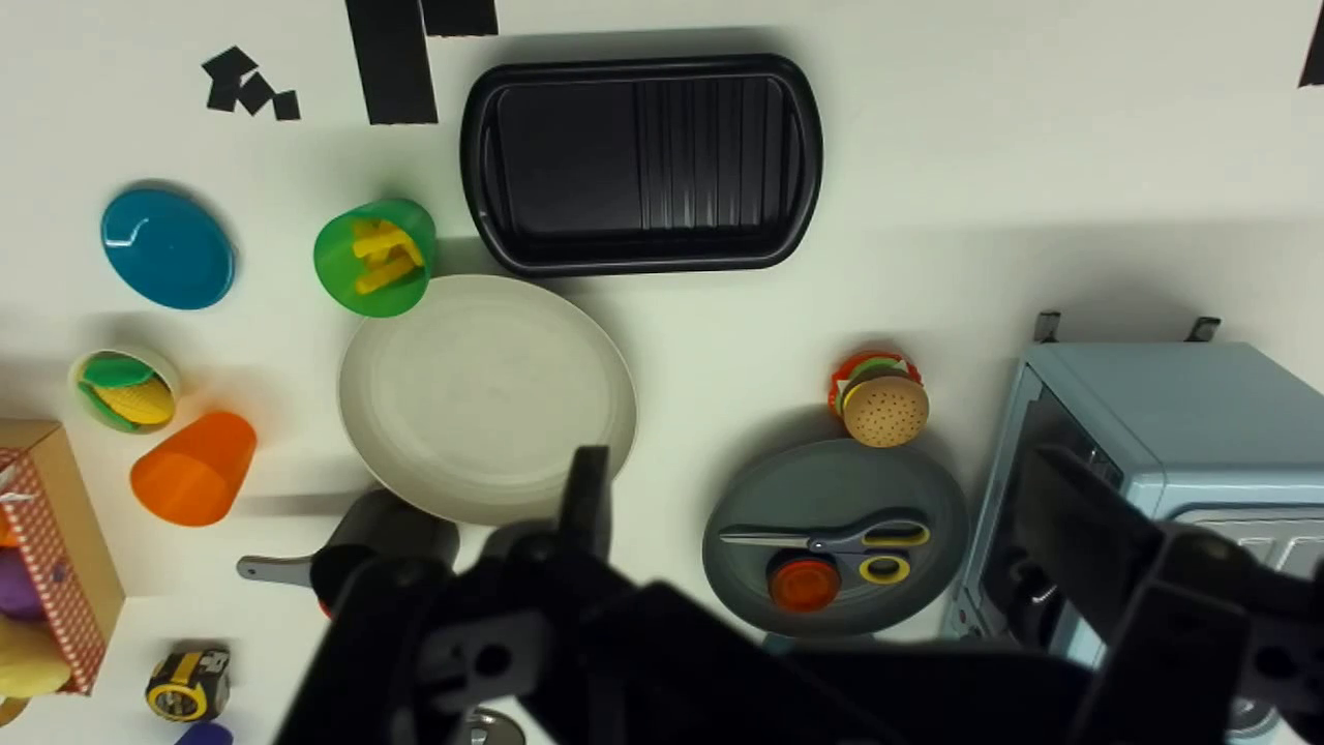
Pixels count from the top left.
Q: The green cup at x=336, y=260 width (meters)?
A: The green cup at x=336, y=260: about 0.081 meters.
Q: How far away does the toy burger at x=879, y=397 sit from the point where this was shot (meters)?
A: Around 0.602 meters.
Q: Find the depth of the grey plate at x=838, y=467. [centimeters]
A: Roughly 69.4 centimeters from the viewpoint.
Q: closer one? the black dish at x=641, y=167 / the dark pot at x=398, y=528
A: The black dish is closest.
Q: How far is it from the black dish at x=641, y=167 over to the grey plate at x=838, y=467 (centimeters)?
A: It comes to 32.5 centimeters.
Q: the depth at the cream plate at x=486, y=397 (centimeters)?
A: About 66.2 centimeters.
